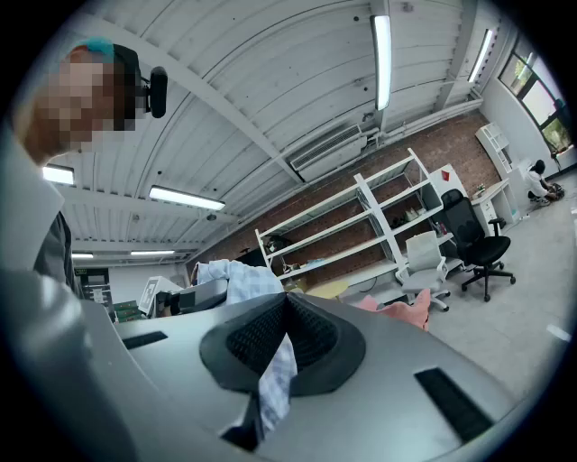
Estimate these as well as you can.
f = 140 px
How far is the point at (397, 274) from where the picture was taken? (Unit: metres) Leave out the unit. 1.45
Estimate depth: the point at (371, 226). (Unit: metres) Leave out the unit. 2.38
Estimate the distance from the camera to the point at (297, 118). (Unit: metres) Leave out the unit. 1.64
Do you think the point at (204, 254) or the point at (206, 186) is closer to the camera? point at (206, 186)
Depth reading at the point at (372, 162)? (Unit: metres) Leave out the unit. 2.42
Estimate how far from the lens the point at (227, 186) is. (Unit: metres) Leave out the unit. 2.49
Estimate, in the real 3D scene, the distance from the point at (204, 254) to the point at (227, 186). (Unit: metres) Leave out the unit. 3.37
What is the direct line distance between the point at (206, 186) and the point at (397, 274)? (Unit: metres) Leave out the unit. 3.34
